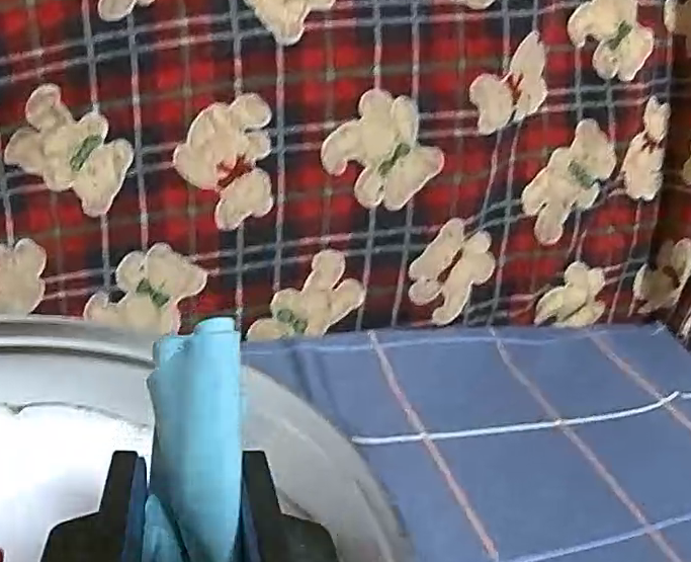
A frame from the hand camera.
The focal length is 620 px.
What's the depth of the surface at [406, 390] in this frame?
Answer: 363 millimetres
is the camera less than 280 millimetres away from the surface at [569, 387]
Answer: no
Tell me how far into the scene the surface at [439, 4] sits, measured from the camera.
Answer: 352 millimetres
Could you estimate how far the surface at [213, 116] is from the camera?
Answer: 343 millimetres
